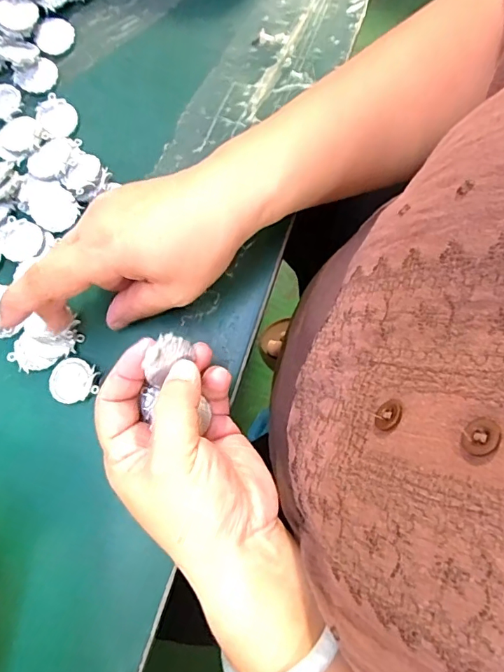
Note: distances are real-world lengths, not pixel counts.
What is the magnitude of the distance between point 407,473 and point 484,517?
0.094ft

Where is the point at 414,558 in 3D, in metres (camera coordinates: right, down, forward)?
(0.053, 0.073, 0.154)

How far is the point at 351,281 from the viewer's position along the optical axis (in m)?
0.232

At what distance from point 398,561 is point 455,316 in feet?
0.292

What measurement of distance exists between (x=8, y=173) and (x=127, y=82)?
0.343 feet

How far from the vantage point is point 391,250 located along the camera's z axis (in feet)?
0.687

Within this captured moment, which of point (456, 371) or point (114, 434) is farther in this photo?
point (114, 434)

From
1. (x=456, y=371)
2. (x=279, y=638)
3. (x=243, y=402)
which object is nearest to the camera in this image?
(x=456, y=371)

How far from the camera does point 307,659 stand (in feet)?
0.677

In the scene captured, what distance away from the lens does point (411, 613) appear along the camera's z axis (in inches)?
6.02

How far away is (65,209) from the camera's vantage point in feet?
0.990

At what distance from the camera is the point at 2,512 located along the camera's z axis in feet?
0.909

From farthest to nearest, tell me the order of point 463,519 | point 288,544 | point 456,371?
point 288,544 > point 456,371 > point 463,519

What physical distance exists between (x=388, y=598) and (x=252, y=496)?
0.264 feet

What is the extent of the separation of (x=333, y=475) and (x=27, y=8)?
0.364 metres

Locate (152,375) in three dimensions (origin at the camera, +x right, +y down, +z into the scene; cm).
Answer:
(-5.0, 2.0, 23.8)

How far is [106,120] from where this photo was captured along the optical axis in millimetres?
320

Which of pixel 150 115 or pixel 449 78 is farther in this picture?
pixel 150 115

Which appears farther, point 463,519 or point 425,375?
point 425,375

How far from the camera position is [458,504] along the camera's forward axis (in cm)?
14.7

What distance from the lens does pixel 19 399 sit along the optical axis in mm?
288

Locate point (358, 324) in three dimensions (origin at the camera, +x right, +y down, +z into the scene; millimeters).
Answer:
(48, -5, 210)

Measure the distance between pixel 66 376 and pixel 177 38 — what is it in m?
0.248
